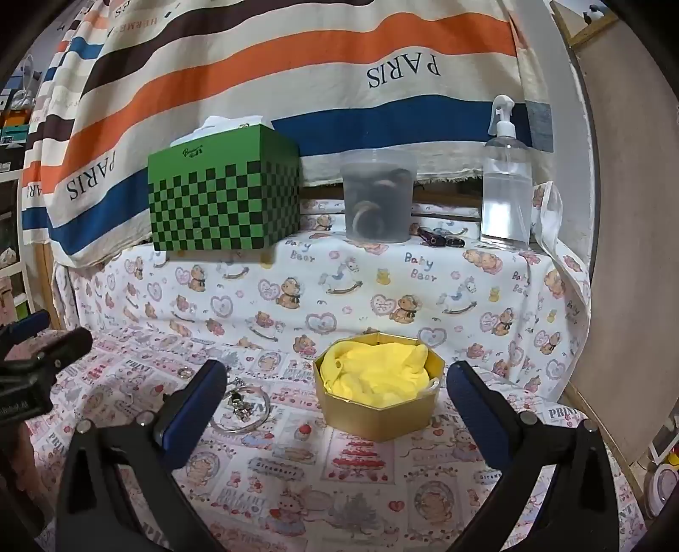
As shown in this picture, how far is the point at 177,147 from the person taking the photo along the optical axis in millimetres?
229

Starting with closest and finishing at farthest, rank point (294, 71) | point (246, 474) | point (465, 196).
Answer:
point (246, 474)
point (294, 71)
point (465, 196)

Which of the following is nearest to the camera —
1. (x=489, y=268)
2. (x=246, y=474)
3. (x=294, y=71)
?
(x=246, y=474)

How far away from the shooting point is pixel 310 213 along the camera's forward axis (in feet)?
1.22

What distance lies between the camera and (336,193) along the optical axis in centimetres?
36.8

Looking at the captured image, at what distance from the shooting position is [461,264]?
0.824 ft

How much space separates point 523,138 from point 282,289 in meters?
0.36

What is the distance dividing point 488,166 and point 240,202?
0.993 ft

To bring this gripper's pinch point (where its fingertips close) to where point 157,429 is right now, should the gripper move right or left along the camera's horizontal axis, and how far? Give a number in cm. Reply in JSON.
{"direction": "left", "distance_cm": 5.3}

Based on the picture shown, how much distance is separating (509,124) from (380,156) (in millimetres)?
184

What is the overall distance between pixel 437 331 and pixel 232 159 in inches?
11.58

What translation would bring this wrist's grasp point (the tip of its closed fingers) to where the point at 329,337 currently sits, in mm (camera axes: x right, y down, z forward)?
(-11, 24, 176)

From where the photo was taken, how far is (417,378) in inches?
9.66

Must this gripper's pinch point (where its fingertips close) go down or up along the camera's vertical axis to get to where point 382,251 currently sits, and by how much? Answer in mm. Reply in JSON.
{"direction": "up", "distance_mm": 73}

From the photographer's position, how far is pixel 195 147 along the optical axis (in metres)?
0.23

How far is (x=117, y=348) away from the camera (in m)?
0.29

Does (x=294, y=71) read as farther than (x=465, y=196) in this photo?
No

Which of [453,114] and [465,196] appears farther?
[465,196]

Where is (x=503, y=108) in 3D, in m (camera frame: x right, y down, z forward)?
(0.212, -0.227, 0.222)

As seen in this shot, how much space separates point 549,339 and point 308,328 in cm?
32.5

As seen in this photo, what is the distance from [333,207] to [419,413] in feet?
0.95

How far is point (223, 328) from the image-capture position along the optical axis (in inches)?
13.00

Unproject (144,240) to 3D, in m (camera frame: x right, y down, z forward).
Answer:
(-0.320, -0.076, 0.338)

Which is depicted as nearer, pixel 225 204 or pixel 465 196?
pixel 225 204

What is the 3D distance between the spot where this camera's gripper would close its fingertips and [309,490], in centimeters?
10.9

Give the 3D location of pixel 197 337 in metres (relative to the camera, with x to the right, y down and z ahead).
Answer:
(-0.208, 0.075, 0.341)

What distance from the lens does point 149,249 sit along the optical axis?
0.31 metres
